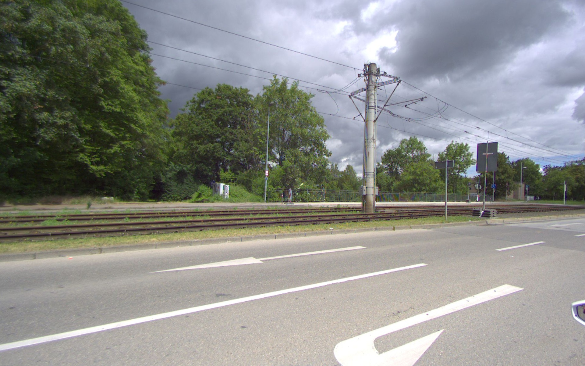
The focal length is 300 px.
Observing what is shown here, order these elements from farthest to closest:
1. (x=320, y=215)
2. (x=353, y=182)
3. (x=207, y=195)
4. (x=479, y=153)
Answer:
(x=353, y=182) > (x=207, y=195) > (x=479, y=153) > (x=320, y=215)

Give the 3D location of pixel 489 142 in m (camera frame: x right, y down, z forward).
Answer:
(10.60, -2.20, 16.30)

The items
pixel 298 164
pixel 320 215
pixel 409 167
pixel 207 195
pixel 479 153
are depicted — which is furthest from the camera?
pixel 409 167

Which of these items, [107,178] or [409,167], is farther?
[409,167]

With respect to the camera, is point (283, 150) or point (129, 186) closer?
point (129, 186)

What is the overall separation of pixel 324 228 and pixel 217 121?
31566mm

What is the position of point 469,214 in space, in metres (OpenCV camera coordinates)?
(9.37, 1.49, 16.04)

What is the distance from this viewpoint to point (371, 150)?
1773 cm

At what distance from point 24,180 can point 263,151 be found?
1800 cm

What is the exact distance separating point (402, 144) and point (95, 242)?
56.3 m

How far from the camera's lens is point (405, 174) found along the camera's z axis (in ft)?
157

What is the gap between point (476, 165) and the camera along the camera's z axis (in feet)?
55.2

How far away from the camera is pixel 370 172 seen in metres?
17.7

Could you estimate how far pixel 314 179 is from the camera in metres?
32.0

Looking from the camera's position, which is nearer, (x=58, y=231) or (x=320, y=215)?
(x=58, y=231)

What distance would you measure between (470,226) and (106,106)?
2326 cm

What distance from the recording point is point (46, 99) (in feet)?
54.3

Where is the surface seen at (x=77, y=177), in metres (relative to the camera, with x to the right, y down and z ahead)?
(-15.42, -0.52, 21.27)

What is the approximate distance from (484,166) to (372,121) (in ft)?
21.4

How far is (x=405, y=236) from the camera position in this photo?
9.30m

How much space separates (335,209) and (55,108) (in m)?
16.7

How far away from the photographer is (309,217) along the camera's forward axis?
13.3 m

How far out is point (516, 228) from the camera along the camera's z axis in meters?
12.1
